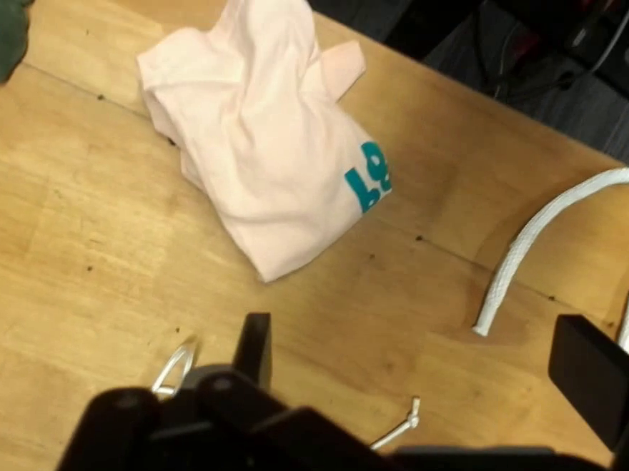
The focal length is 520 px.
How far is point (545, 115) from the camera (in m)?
1.424
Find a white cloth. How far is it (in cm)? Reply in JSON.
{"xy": [244, 84], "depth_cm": 40.6}
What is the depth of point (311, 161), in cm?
41.3
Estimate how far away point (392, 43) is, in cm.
103.8
